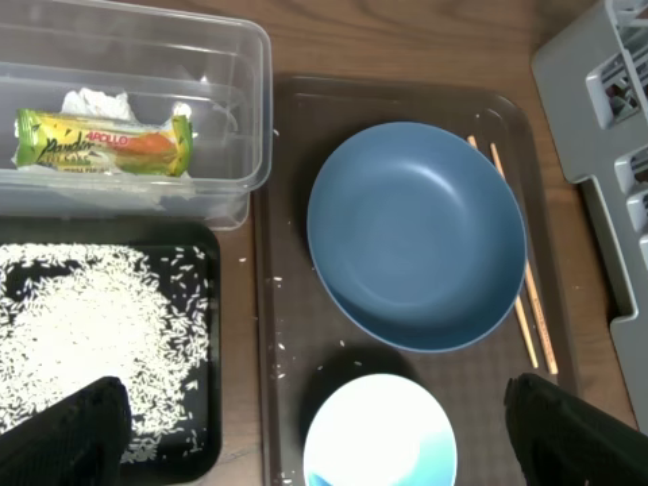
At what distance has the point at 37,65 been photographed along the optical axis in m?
0.347

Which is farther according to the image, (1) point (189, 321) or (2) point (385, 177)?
(2) point (385, 177)

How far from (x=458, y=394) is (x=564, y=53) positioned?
378mm

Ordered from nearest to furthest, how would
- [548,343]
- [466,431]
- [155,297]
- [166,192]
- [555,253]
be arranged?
[166,192] < [155,297] < [466,431] < [548,343] < [555,253]

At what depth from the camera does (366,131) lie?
15.07 inches

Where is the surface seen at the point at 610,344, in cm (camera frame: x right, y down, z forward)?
(29.4, 10.5, 45.2)

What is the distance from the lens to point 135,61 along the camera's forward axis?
34.8cm

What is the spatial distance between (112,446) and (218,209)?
274mm

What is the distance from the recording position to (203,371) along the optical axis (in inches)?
13.62

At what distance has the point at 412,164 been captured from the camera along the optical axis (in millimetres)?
423

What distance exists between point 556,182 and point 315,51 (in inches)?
11.76

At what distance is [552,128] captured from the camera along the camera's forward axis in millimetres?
499

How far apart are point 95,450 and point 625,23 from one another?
23.35 inches

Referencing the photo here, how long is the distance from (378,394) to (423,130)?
0.233 metres

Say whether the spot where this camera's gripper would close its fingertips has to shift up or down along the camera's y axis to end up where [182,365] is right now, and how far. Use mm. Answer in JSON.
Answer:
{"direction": "down", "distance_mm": 63}

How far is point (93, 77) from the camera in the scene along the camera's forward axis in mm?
366

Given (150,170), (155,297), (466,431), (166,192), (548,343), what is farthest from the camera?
(548,343)

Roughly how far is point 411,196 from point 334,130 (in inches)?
3.90

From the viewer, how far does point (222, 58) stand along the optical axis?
34.7 centimetres

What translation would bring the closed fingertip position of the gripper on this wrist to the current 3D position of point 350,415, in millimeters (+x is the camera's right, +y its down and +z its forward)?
(24, 102, 250)

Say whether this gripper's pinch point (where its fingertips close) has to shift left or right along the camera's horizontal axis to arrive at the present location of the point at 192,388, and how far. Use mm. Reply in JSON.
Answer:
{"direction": "left", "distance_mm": 100}

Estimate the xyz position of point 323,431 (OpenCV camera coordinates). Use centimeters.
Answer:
(-0.1, 14.1, 32.7)

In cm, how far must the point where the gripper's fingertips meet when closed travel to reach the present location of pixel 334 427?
26.6

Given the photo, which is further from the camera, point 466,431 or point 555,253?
point 555,253

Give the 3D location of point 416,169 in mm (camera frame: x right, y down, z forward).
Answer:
(89, -71, 425)

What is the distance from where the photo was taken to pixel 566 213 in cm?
48.0

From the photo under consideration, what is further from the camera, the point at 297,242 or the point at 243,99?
the point at 297,242
